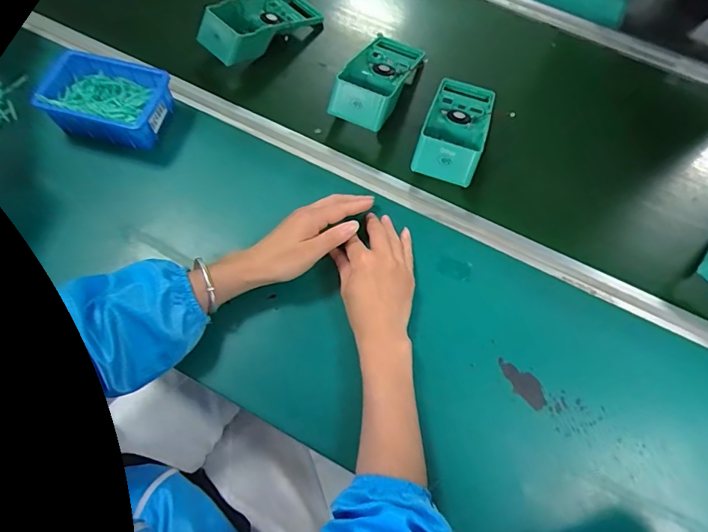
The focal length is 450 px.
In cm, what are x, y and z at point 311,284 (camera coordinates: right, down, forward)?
(-4.8, 2.1, 51.2)

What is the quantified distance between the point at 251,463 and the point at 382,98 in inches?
19.67

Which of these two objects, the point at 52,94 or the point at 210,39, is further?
the point at 210,39

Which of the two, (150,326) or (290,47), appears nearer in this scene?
(150,326)

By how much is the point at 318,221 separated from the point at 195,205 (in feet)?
0.661

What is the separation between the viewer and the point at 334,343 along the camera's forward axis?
1.633ft

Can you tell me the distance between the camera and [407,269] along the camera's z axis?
1.613 feet

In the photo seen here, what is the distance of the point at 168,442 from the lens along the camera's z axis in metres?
0.549

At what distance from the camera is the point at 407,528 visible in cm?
34.4

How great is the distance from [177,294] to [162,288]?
0.015 meters

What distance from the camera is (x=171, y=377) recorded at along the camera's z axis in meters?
0.564

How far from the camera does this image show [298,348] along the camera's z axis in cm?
49.4

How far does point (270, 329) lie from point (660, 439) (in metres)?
0.432

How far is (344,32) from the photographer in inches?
26.50

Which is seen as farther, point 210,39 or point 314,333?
point 210,39

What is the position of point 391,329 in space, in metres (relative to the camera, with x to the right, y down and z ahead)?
(0.037, 0.063, 0.446)

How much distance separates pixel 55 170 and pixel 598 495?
0.724m

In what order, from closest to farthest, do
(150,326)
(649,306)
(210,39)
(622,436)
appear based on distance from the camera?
(150,326) < (622,436) < (649,306) < (210,39)

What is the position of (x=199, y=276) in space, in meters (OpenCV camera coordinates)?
(-0.159, 0.011, 0.461)

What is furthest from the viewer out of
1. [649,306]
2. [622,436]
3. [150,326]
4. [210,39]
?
[210,39]

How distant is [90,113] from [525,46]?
658mm

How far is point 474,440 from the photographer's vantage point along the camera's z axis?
460 millimetres

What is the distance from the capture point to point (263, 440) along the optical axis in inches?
23.81
